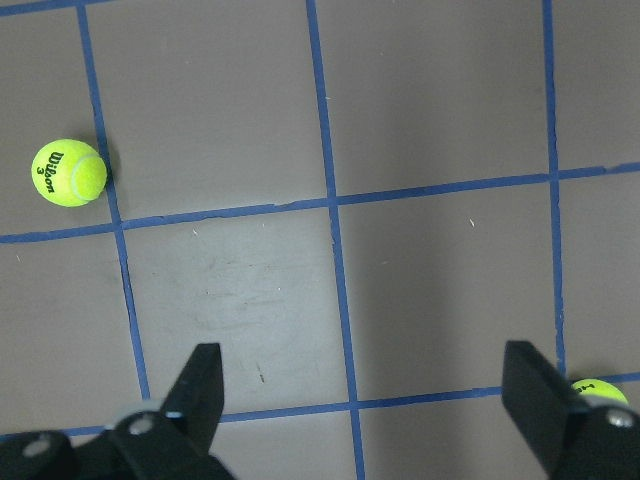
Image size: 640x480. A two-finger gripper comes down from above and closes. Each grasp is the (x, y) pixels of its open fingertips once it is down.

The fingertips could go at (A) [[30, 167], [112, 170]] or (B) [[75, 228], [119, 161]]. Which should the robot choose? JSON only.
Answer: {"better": "A", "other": "slips"}

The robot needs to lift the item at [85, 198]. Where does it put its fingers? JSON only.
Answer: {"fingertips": [[69, 128], [75, 216]]}

